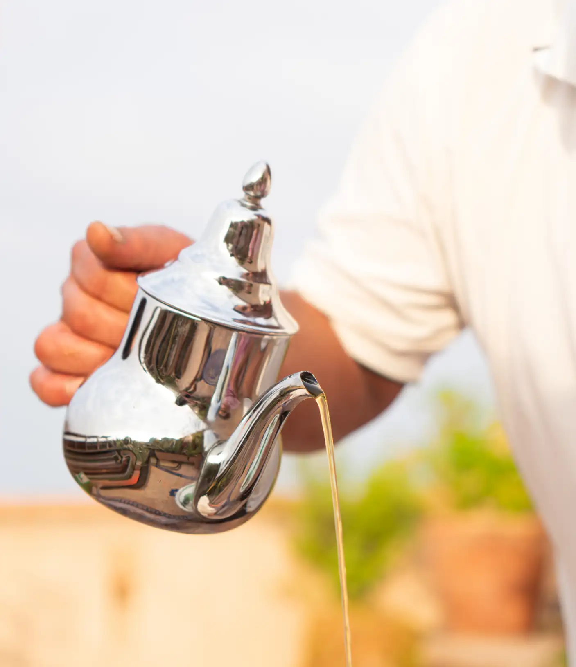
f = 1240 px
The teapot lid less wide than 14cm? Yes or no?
yes
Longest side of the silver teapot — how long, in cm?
18.4cm
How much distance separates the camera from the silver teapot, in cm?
60.3cm
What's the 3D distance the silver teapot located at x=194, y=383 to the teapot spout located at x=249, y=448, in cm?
4.2cm
